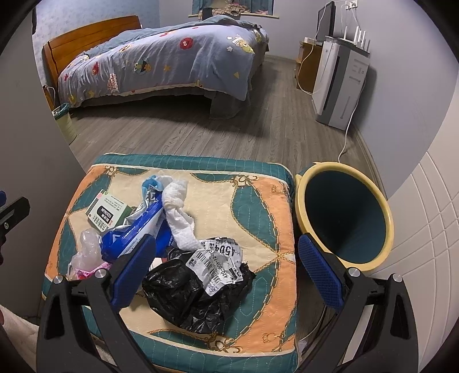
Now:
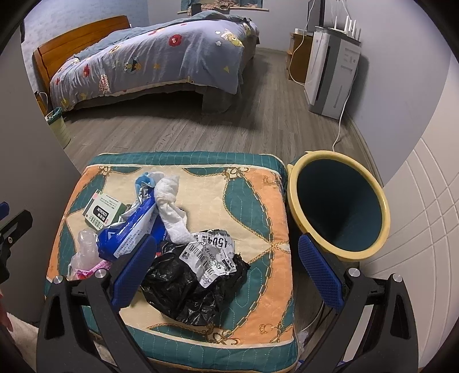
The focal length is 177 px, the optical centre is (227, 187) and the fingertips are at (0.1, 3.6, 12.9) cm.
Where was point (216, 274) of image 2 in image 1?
[222, 282]
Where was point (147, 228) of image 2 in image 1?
[153, 232]
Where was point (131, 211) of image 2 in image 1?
[137, 215]
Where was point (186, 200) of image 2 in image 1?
[193, 205]
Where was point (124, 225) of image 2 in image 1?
[130, 228]
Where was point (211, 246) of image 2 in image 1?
[218, 254]
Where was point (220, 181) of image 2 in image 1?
[228, 188]
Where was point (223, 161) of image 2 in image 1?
[232, 169]
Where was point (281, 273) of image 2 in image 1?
[286, 283]
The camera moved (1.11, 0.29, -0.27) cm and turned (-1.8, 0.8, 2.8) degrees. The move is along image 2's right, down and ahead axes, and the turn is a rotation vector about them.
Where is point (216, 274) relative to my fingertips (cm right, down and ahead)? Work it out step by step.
Match in image 1: (222, 282)
Lens distortion: too large to triangulate
Depth by eye ≈ 20.3 cm
Right of the camera ≈ -1.4 cm
Down from the camera ≈ 10.8 cm
From the fingertips = (right, down, depth) − fingertips = (-1.4, 10.8, 20.3) − (0.1, 3.6, 12.9) = (-1.5, 7.2, 7.4) cm
Between the fingers? no
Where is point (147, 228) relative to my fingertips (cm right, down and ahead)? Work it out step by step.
Match in image 1: (153, 232)
Lens distortion: small
Without the rotation = (153, 232) rotated by (1.8, -0.8, -2.8) degrees = (153, 230)
Disparity in x = 153 − 147 = 6 px, too small to triangulate
Depth by eye ≈ 23.7 cm
Right of the camera ≈ -11.7 cm
Down from the camera ≈ 5.9 cm
From the fingertips = (right, down, depth) − fingertips = (-11.7, 5.9, 23.7) − (0.1, 3.6, 12.9) = (-11.8, 2.3, 10.8) cm
Between the fingers? no
